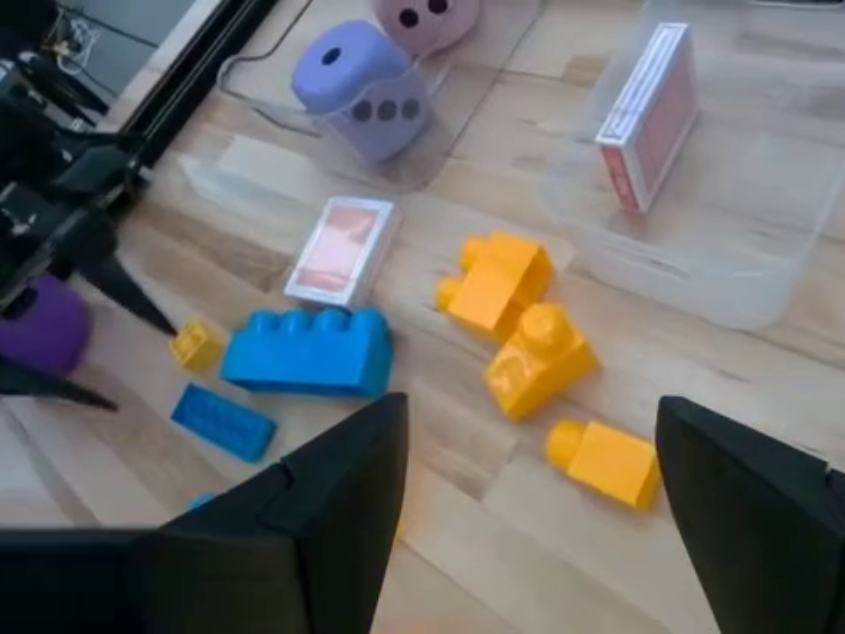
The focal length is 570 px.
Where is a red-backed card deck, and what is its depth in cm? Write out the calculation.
Position in the image: (643, 113)
Endpoints: (614, 187), (689, 41)
Size in the image = sqrt((689 - 614)^2 + (187 - 41)^2) = 164 px
Physical size: about 9.6 cm
Distance = focal length * physical size / size in the image = 570 * 9.6 / 164 = 33.4 cm
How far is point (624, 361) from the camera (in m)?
0.338
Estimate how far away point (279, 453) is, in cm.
40.9
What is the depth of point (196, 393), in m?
0.449
